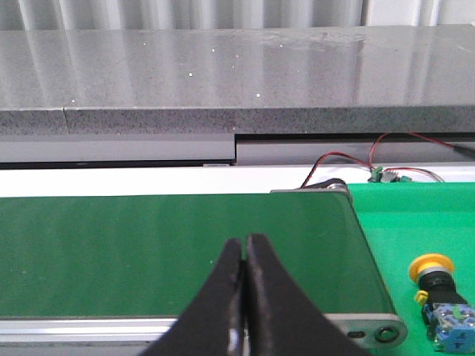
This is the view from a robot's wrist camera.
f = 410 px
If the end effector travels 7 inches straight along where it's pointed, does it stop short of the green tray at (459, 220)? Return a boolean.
true

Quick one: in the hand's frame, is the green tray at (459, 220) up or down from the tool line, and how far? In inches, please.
down by 6.5

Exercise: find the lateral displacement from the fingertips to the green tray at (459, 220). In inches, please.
right by 9.6

